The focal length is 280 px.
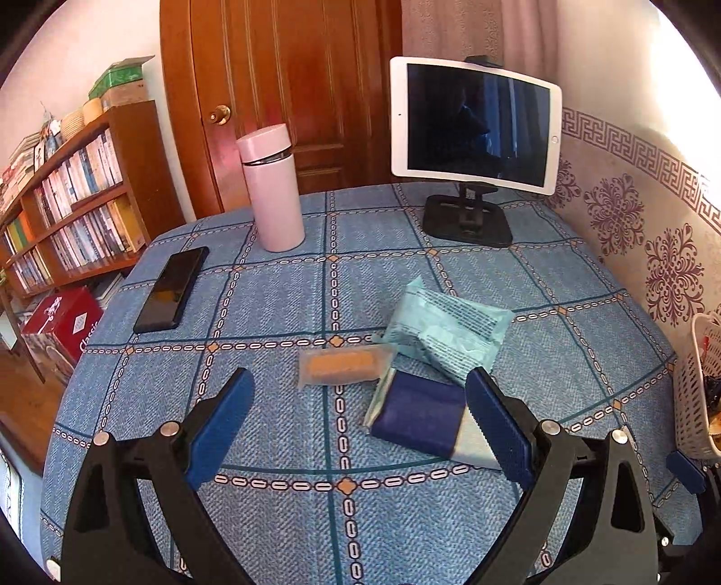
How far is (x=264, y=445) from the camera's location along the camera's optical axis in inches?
6.99

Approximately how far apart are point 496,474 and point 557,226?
41.5 cm

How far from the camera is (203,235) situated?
0.432 m

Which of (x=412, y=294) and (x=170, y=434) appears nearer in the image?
(x=170, y=434)

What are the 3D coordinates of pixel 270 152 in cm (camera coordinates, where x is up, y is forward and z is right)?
(16.2, 27.5, -10.0)

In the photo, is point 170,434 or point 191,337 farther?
point 191,337

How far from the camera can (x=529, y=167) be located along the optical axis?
0.293 metres

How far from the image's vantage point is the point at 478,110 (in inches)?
10.56

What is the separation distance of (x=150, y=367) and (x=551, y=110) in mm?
578

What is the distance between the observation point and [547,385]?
193 mm

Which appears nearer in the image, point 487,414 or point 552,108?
point 487,414

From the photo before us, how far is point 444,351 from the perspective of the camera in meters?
0.206

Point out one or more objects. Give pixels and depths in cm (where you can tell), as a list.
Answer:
- pale green packet [444,331]: 21.4 cm
- tabletop [280,297]: 29.6 cm
- clear-wrapped biscuit [343,367]
- navy packet [419,416]: 17.6 cm

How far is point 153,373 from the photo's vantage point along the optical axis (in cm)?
22.1

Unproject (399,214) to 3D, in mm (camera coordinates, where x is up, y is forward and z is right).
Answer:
(129, 427, 67)

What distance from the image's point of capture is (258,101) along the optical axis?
69.6 centimetres

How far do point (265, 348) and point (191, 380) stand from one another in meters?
0.081

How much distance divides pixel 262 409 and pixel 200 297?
183mm
